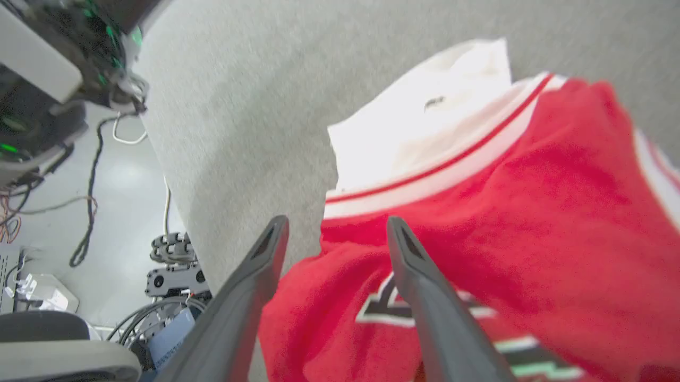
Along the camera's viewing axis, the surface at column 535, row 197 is 123 millimetres out.
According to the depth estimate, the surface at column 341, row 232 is 169 millimetres from the camera.
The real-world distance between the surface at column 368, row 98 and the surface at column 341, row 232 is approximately 100 millimetres.
